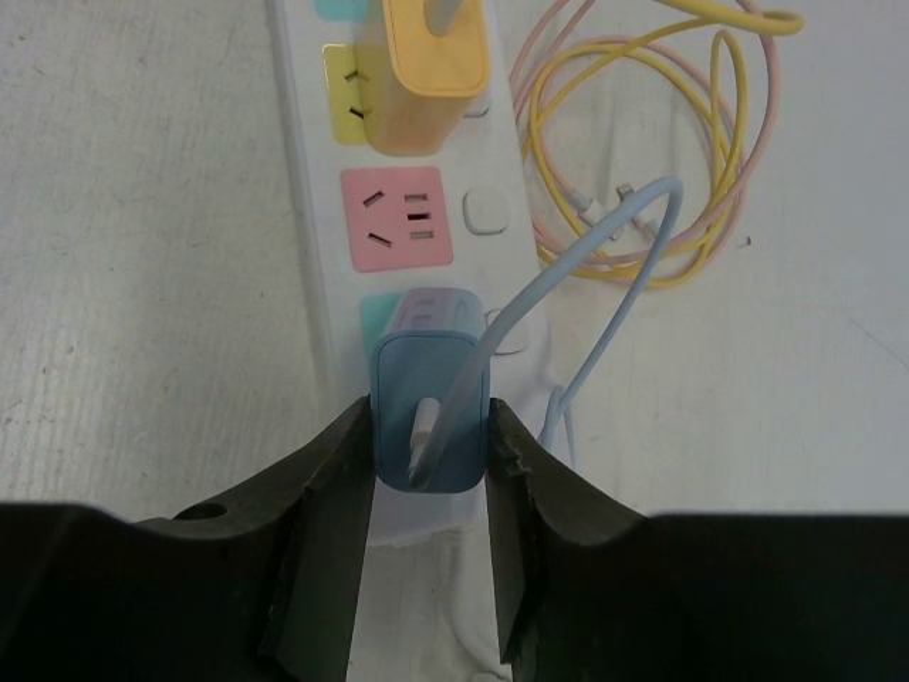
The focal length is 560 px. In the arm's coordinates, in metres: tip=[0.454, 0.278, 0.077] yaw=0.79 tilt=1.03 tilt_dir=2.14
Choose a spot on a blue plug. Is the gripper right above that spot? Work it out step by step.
Blue plug: at (429, 391)
Going straight down, the gripper lands at: (431, 411)
Offset right in the image ≈ -0.005 m
Offset up in the image ≈ 0.005 m
Image right, in the arm's axes = (cos(yaw), sin(yaw)) = (cos(0.79), sin(0.79)) = (0.704, 0.710)
Image up, in the arm's axes = (-sin(yaw), cos(yaw)) = (-0.710, 0.704)
Move = offset right × image right + offset up × image up = -0.005 × (0.704, 0.710) + 0.005 × (-0.710, 0.704) = (-0.007, 0.000) m
Target = tip + move = (0.454, 0.278) + (-0.007, 0.000) = (0.447, 0.278) m
Distance to move = √((-0.007)² + 0.000²) = 0.007 m
Lined up (within 0.02 m)? 0.007 < 0.02, so yes
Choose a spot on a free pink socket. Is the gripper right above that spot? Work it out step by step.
Free pink socket: at (399, 216)
Going straight down, the gripper lands at: (431, 411)
Offset right in the image ≈ -0.003 m
Offset up in the image ≈ 0.062 m
Image right, in the arm's axes = (cos(yaw), sin(yaw)) = (cos(0.79), sin(0.79)) = (0.704, 0.710)
Image up, in the arm's axes = (-sin(yaw), cos(yaw)) = (-0.710, 0.704)
Move = offset right × image right + offset up × image up = -0.003 × (0.704, 0.710) + 0.062 × (-0.710, 0.704) = (-0.046, 0.042) m
Target = tip + move = (0.454, 0.278) + (-0.046, 0.042) = (0.408, 0.320) m
Distance to move = √((-0.046)² + 0.042²) = 0.062 m
Lined up (within 0.02 m)? 0.062 ≥ 0.02, so no
